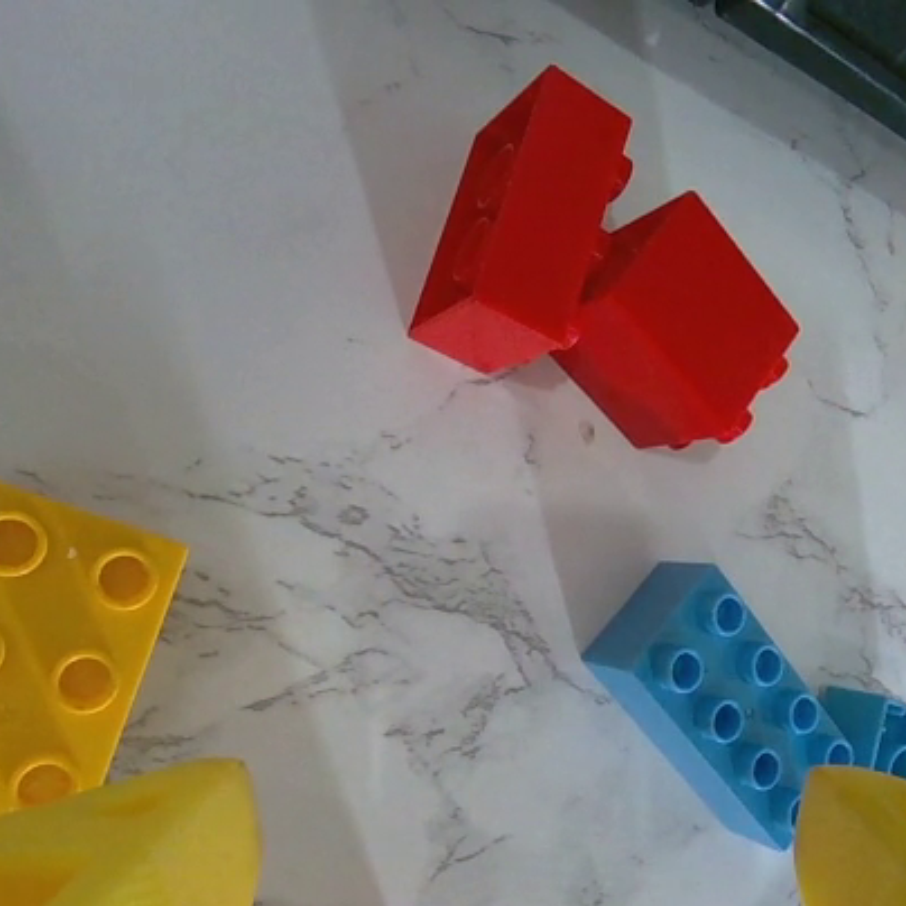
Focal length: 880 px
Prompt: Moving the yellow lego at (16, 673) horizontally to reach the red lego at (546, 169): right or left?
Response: right

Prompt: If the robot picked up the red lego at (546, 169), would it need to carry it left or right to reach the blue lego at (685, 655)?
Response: right

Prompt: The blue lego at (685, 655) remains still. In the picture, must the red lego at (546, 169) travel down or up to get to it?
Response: down

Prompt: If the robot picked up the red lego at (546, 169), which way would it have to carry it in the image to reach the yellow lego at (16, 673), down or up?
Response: down

